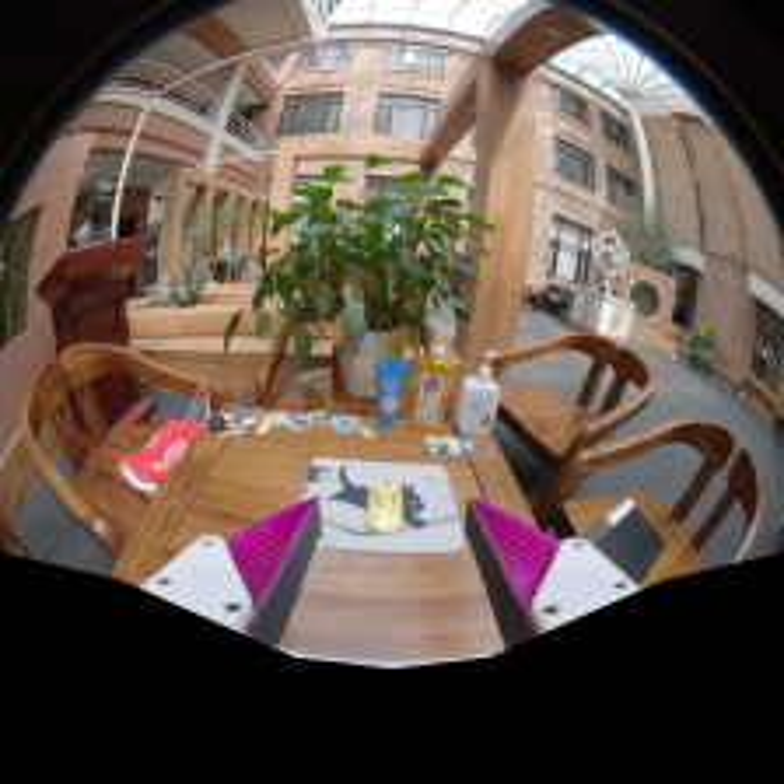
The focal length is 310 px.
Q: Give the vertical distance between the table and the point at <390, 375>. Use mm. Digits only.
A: 129
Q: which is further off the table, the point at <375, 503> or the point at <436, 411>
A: point at <436, 411>
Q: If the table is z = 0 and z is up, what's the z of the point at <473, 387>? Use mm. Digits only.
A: 123
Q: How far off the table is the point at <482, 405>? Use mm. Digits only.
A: 82
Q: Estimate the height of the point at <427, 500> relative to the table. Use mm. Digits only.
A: 0
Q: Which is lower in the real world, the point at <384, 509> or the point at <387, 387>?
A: point at <384, 509>
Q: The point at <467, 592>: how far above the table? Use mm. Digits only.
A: 0
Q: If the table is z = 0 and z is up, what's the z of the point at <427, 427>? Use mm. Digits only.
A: 19
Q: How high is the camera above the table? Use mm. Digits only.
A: 383
